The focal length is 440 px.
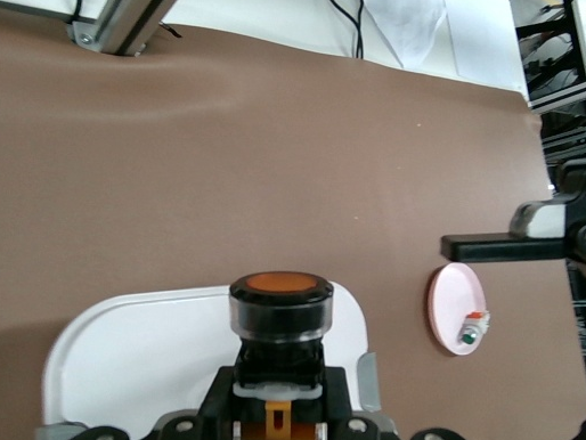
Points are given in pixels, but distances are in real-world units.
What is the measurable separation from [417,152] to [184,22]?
1.656 ft

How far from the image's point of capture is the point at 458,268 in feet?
2.94

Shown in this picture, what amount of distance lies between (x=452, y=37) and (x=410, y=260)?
600 millimetres

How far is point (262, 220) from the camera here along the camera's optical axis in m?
0.63

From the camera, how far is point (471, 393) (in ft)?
2.85

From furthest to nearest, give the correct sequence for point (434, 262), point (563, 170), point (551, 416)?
point (551, 416)
point (434, 262)
point (563, 170)

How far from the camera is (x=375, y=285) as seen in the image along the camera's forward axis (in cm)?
75.0

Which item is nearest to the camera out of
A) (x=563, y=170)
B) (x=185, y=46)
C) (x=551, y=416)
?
(x=563, y=170)

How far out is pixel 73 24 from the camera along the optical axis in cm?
51.6

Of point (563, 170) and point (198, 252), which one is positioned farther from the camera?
point (198, 252)

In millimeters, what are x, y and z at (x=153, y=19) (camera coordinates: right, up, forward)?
(-146, 209, 474)

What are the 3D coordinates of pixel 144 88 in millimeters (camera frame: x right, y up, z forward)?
(-183, 161, 556)

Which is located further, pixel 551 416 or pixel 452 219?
pixel 551 416

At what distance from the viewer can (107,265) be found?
1.614ft

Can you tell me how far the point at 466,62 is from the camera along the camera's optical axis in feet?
3.61

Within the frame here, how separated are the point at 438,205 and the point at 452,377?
1.135ft

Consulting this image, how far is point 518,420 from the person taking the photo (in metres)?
0.96

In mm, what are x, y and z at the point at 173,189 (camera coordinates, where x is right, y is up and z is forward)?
(-147, 37, 556)

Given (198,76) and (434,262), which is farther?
(434,262)

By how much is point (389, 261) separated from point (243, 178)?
1.046 feet

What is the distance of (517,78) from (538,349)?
766 mm

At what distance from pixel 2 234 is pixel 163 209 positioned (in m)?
0.17

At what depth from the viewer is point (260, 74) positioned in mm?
675
